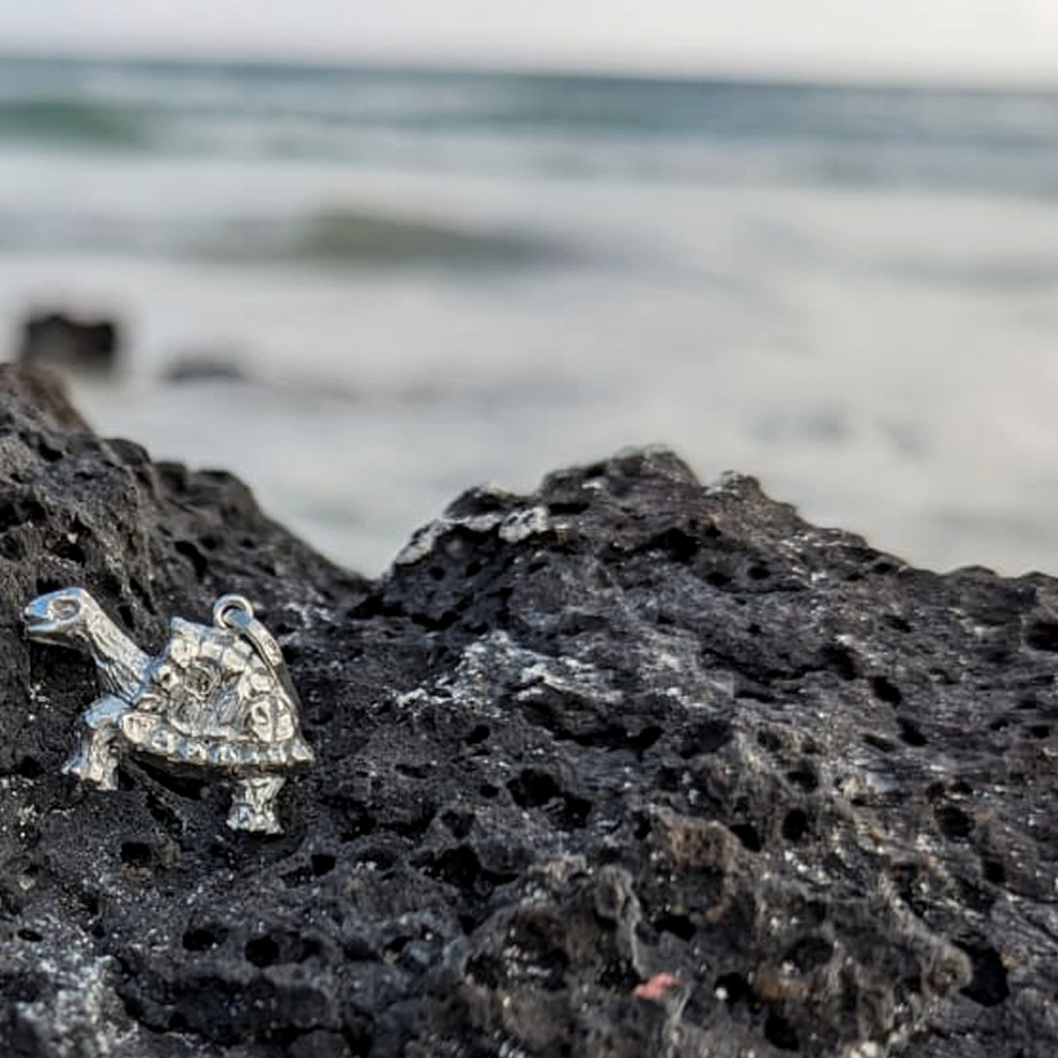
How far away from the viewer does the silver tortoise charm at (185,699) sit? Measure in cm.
17.1

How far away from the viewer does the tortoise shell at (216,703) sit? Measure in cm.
17.1

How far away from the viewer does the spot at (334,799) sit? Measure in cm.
17.0

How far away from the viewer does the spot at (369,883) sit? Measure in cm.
16.1

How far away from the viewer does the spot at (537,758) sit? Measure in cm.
16.8

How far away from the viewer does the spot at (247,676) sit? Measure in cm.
17.2

